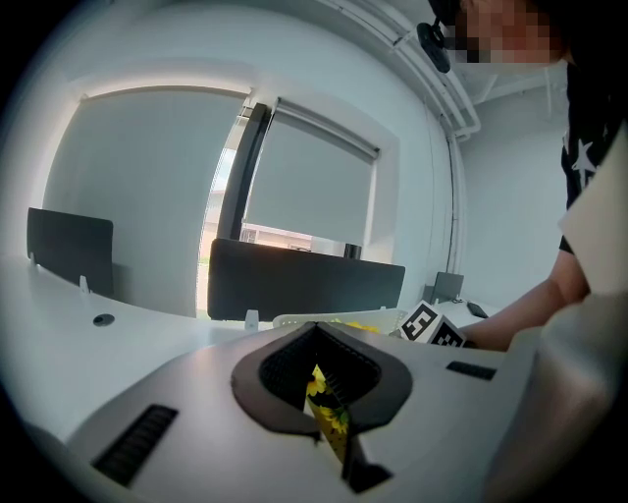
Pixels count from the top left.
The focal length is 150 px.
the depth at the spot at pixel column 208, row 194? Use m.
Estimated at 0.479m.
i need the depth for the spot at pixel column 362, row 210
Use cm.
Looks like 85.9cm.
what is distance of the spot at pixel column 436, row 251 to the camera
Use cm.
101.4cm.
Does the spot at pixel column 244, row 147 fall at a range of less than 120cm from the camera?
Yes.
